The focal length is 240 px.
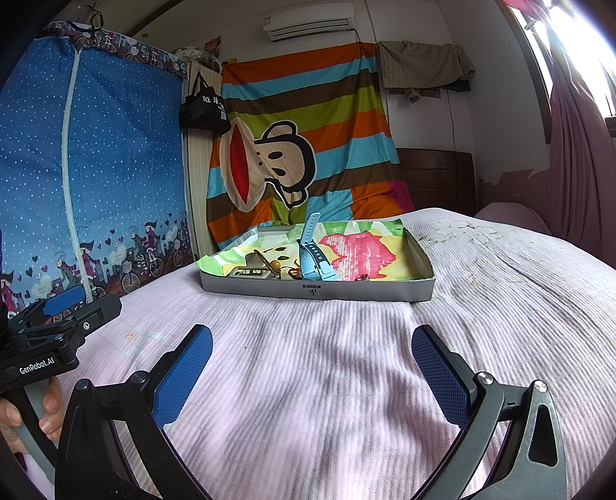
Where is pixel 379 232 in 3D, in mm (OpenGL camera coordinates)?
(149, 57, -492)

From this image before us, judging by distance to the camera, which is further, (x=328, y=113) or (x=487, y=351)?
(x=328, y=113)

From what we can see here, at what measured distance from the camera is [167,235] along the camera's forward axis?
40.36 inches

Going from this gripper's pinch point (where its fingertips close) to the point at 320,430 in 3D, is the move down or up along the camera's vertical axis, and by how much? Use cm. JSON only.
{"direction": "down", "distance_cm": 8.9}

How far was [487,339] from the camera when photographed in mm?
167

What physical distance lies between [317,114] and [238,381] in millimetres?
1774

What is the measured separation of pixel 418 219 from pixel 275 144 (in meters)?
1.337

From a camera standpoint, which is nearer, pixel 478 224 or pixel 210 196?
pixel 478 224

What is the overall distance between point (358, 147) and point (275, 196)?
65.4 centimetres

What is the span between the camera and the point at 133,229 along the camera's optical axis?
81.4cm

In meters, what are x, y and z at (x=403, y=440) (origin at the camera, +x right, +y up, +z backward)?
(0.064, -0.125, -0.117)

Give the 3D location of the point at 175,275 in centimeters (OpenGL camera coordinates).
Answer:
(-23.6, -2.9, -36.8)

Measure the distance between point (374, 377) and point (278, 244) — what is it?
387 millimetres

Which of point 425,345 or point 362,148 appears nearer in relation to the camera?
point 425,345

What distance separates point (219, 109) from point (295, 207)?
81.9 centimetres

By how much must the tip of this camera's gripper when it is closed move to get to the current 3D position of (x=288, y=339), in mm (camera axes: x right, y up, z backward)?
(-24, -48, -109)

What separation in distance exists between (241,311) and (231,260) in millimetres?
175

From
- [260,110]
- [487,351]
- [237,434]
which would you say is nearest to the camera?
[237,434]

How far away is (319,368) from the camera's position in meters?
0.200

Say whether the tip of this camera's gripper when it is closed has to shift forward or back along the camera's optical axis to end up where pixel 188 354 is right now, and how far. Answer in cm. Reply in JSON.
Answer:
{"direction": "back", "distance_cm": 4.5}

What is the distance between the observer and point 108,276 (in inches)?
26.60

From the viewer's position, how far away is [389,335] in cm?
21.9

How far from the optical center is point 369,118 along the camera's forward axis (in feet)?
4.686

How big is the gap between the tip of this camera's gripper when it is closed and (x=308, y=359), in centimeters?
10.3

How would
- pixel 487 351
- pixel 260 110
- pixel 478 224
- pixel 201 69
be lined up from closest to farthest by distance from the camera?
pixel 487 351, pixel 478 224, pixel 201 69, pixel 260 110

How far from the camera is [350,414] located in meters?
0.150

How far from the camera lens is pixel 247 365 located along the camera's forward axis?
0.206 metres
